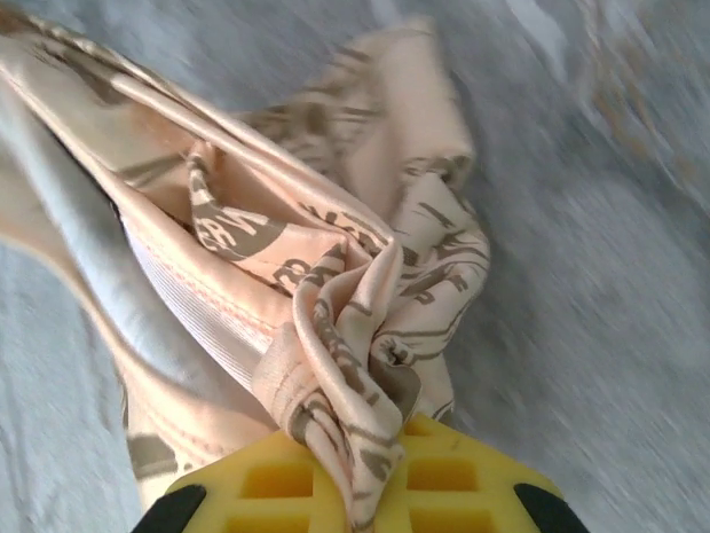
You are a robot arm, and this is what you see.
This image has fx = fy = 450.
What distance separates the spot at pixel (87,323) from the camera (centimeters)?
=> I'd say 29.5 cm.
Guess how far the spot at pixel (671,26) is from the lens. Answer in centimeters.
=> It's roughly 15.7 cm from the lens.
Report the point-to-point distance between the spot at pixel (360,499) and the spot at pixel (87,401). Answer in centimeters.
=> About 28.0 cm, straight-line.
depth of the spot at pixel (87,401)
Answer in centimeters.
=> Approximately 27.9 cm.
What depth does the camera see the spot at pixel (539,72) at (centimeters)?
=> About 17.7 cm from the camera.
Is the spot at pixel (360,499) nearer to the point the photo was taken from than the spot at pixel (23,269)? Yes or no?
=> Yes.
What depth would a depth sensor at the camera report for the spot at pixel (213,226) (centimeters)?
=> 12.8 cm from the camera.
